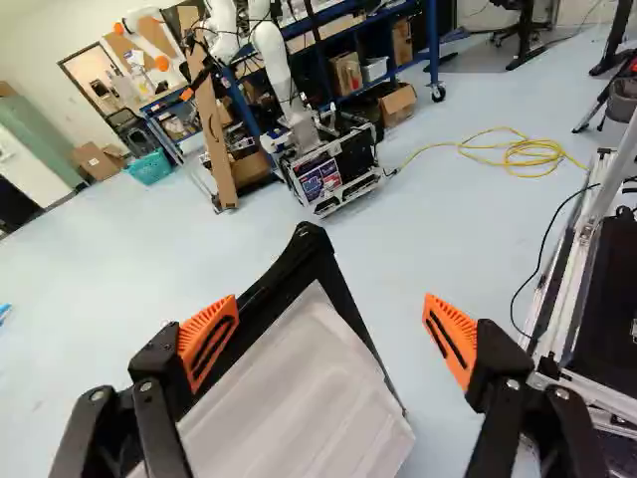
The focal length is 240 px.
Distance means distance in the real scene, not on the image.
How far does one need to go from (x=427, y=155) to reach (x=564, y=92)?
124.2 centimetres

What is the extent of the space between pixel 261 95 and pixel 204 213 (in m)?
1.794

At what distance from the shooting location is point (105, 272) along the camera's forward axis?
81.92 inches

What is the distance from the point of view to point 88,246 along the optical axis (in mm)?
2629

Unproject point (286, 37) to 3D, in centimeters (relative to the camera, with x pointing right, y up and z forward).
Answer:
(-28.8, 142.9, 158.9)

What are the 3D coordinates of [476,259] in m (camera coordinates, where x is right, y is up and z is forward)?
(0.656, -0.050, 1.053)

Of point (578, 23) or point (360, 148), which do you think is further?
point (578, 23)

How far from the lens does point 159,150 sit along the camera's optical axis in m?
3.491

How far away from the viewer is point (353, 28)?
5.729 ft

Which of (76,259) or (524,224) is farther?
(76,259)

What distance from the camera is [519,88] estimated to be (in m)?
2.036

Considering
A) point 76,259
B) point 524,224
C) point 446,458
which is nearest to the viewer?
point 446,458

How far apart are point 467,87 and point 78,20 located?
6.527m

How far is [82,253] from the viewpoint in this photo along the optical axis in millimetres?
2549

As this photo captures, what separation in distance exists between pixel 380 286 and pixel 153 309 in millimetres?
1448

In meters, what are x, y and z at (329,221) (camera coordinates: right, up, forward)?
(0.010, 0.177, 1.573)

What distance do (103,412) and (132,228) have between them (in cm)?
323.7

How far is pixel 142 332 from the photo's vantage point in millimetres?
1402

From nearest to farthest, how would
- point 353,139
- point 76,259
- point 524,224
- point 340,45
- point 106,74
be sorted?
1. point 524,224
2. point 353,139
3. point 340,45
4. point 76,259
5. point 106,74

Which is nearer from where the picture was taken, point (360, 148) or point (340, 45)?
point (360, 148)

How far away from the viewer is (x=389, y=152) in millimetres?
1942

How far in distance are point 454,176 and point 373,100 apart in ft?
3.703

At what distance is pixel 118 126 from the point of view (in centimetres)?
338.0
